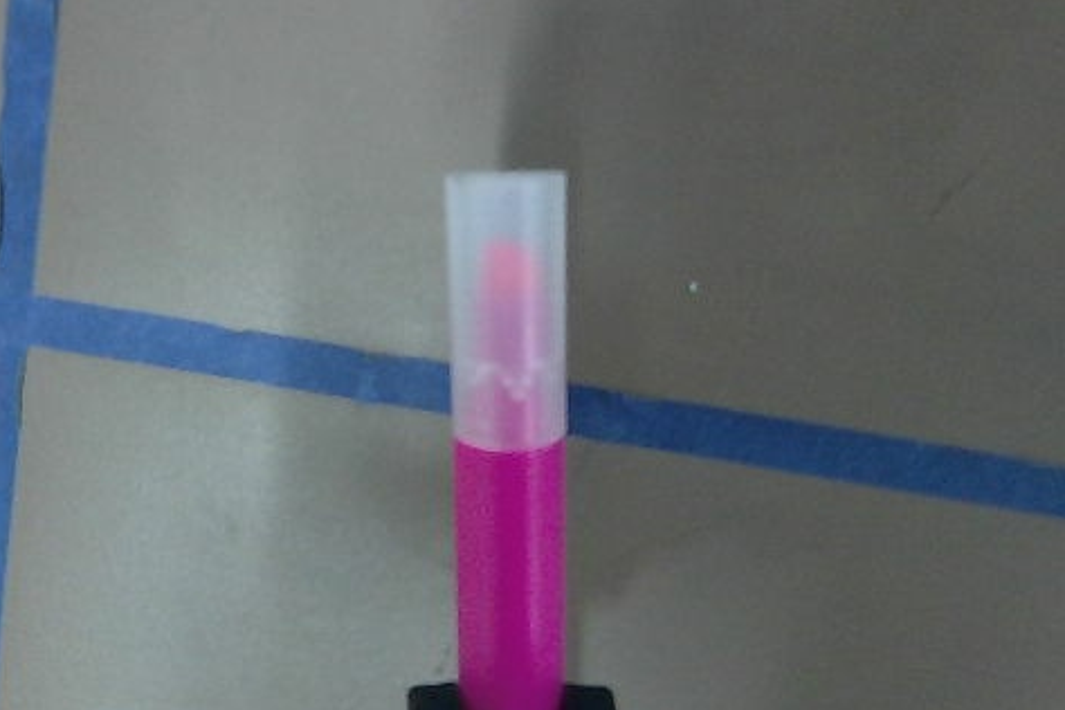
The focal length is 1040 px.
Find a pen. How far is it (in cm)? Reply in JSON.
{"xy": [504, 216], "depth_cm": 14.6}
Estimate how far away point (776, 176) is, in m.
0.190
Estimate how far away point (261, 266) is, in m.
0.198
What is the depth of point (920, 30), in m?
0.184
